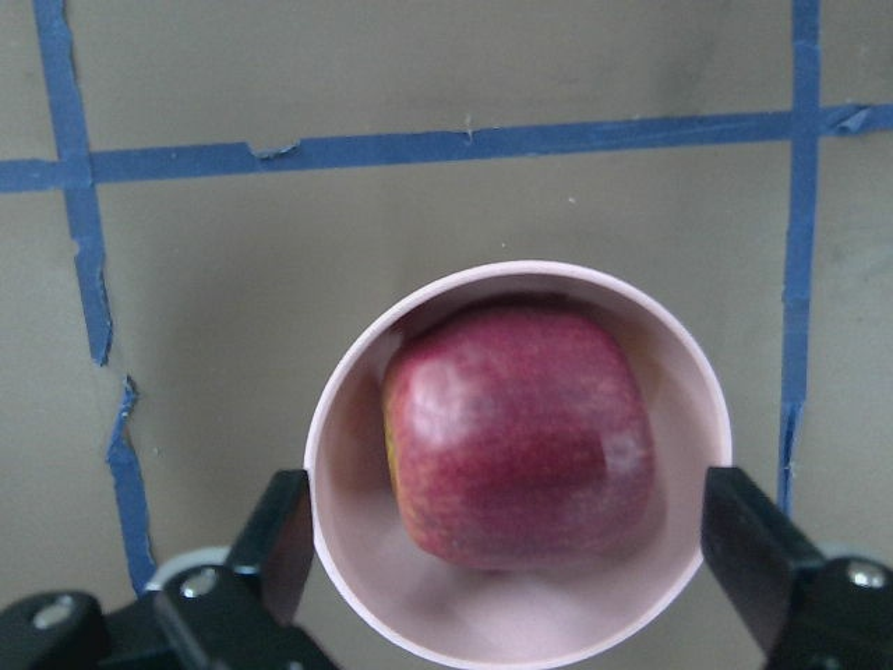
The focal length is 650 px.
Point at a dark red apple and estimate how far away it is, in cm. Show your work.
Position in the image: (519, 433)
Edge pixels: (502, 306), (534, 567)
Size in pixels = √((534 - 502)² + (567 - 306)²) = 263 px
Real size ≈ 7.1 cm
Depth = focal length · real size / size in pixels = 650 · 7.1 / 263 = 17.5 cm
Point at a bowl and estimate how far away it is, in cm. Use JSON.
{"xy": [461, 617], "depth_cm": 20.1}
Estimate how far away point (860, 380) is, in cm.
24.7
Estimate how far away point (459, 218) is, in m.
0.221
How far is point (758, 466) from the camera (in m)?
0.249
